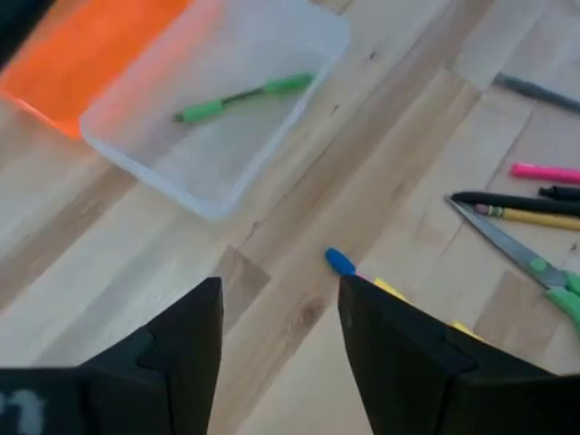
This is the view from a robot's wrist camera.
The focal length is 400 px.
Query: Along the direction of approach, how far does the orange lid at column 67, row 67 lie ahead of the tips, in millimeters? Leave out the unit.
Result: 291
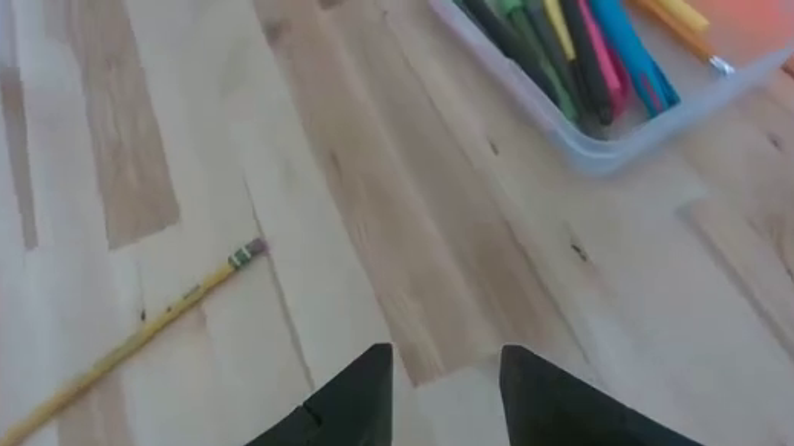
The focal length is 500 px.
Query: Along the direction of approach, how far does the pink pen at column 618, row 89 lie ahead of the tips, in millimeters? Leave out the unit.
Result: 186
